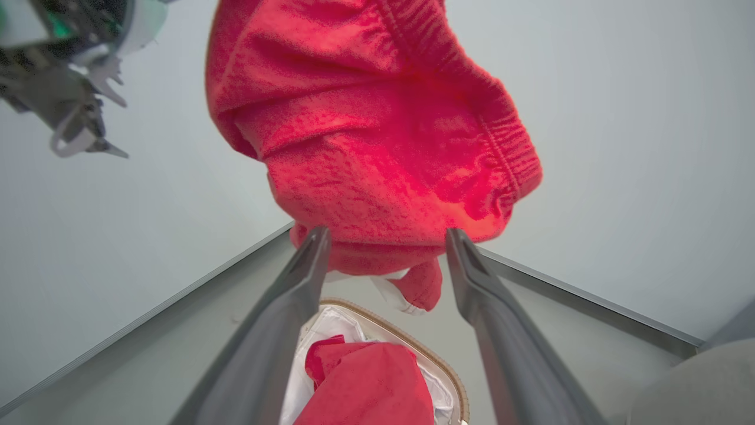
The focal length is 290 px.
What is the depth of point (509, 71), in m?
0.512
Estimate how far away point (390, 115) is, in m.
0.135
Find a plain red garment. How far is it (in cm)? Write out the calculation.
Position in the image: (352, 98)
Edges: (272, 189), (470, 59)
Span in the image = √((470 − 272)² + (189 − 59)²) = 237 px
Actual span ≈ 10.0 cm
Distance = focal length × actual span / span in the image = 290 × 10.0 / 237 = 12.2 cm
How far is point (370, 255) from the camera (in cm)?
14.8
